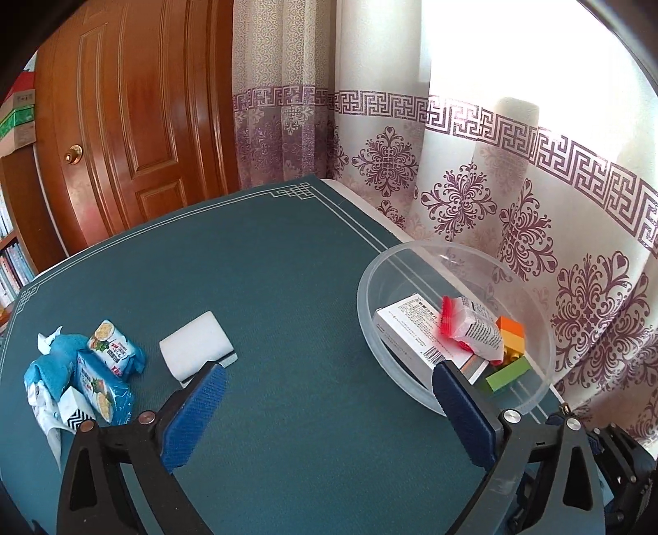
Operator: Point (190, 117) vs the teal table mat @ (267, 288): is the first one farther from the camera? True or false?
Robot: True
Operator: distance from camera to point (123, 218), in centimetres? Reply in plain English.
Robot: The depth of point (123, 218) is 68.7 centimetres.
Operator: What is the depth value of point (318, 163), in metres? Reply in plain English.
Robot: Measured from the camera, point (318, 163) is 0.548 metres away.
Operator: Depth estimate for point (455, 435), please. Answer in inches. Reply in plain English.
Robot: Point (455, 435) appears at a camera distance of 6.5 inches.
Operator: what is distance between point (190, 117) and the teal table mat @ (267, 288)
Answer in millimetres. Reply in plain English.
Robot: Taking depth into account, point (190, 117) and the teal table mat @ (267, 288) are 812 millimetres apart.
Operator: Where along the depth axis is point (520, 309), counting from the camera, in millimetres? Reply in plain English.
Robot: The distance between the lens and point (520, 309) is 245 millimetres.
